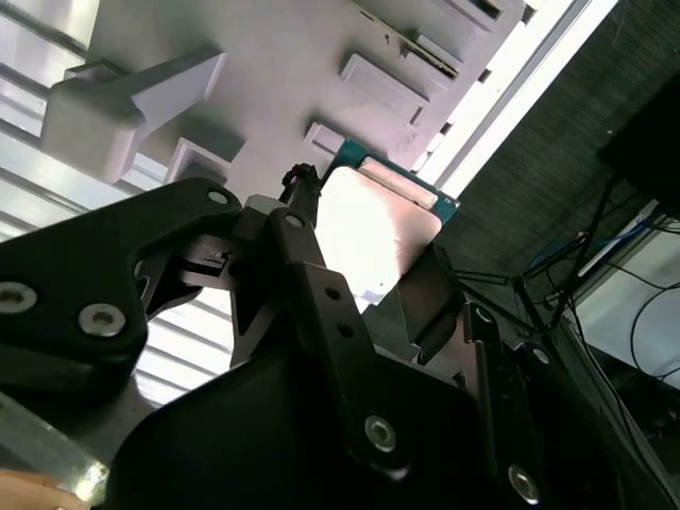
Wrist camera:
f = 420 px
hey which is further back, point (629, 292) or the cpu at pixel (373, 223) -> point (629, 292)
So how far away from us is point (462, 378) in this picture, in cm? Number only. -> 9.9
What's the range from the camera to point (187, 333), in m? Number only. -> 0.399
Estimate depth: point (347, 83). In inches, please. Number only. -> 10.4
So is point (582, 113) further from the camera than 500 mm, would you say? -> yes
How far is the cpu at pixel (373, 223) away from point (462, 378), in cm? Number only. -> 6.4
